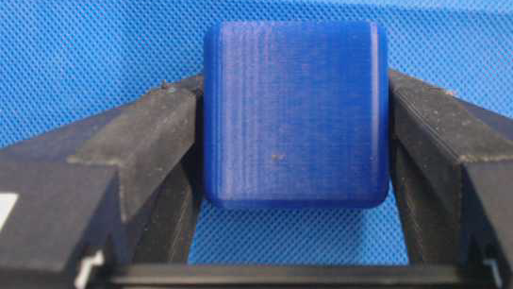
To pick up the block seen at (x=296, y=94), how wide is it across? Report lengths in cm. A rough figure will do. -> Roughly 4 cm.
